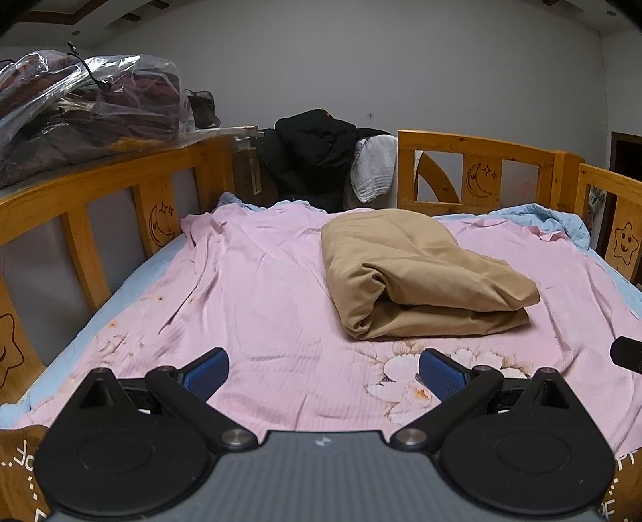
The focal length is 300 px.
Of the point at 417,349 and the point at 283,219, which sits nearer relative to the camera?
the point at 417,349

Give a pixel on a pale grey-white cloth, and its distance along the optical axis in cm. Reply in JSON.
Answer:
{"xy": [371, 169], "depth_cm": 112.1}

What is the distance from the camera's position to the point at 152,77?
380 mm

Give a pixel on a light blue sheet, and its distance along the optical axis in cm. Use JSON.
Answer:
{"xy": [558, 219], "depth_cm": 64.1}

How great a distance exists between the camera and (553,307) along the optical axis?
0.380 metres

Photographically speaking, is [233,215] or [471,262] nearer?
[471,262]

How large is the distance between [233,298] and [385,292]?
8.28 inches

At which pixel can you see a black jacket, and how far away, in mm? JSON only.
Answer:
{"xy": [317, 153], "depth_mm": 985}

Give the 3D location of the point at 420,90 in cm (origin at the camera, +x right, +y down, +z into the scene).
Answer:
(75.7, -150.6, 197.9)

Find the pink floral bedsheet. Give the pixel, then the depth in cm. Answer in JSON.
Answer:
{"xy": [257, 289], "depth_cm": 42.8}

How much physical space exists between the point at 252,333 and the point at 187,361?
83 mm

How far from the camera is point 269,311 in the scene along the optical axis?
383 mm

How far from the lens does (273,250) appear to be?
538mm

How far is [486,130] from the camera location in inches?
80.06

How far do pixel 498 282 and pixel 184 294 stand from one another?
17.80 inches

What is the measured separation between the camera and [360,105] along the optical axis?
2098 mm

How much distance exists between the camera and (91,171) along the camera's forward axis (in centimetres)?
35.8

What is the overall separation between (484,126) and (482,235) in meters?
2.029

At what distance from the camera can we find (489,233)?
0.661 meters

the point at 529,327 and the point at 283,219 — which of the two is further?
the point at 283,219

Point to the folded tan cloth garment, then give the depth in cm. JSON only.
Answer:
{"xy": [417, 277], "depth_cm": 33.1}

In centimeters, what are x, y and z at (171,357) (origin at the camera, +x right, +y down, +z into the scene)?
(-17.6, 9.1, 29.7)
